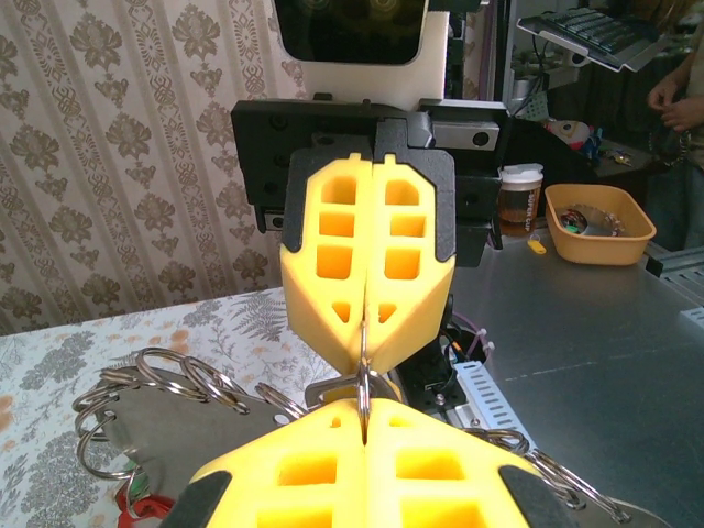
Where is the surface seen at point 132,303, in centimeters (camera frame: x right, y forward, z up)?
(-43.8, 83.5, -7.5)

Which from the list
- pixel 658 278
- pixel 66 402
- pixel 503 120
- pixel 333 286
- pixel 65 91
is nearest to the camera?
pixel 333 286

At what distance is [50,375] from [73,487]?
23.1cm

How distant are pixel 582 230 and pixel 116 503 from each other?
866 millimetres

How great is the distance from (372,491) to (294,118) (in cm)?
12.1

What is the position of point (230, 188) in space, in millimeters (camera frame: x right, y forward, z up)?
(-222, 758, 135)

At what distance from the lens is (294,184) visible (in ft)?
0.43

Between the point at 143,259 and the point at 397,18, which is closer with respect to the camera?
the point at 397,18

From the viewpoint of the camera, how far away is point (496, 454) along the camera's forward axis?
67 millimetres

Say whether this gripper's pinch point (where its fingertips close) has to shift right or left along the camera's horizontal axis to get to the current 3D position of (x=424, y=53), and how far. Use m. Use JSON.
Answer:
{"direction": "right", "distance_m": 0.021}

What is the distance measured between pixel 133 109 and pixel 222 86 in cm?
14.3

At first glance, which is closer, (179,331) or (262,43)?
(262,43)

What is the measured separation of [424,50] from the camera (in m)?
0.14

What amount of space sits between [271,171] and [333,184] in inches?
1.63

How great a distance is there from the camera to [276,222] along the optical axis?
0.19 metres

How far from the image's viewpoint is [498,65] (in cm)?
71.4

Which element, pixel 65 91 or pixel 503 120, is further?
pixel 65 91

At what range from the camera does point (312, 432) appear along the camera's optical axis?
0.08m

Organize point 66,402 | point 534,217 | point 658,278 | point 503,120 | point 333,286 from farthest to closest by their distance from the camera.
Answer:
point 534,217
point 658,278
point 66,402
point 503,120
point 333,286

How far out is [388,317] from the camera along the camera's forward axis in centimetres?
11.6

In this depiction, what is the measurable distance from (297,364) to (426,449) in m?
0.58

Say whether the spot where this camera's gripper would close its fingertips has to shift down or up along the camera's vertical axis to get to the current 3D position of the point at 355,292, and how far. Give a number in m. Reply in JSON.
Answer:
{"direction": "up", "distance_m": 0.027}

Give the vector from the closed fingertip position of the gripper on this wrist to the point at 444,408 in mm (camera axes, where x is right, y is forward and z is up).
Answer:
(110, 444, -147)

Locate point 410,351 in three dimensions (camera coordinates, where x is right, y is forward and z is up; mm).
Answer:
(16, 126, -25)

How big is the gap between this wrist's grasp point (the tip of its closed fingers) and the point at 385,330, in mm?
25

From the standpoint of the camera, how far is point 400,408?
0.08m

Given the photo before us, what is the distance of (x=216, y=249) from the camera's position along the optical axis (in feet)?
2.66
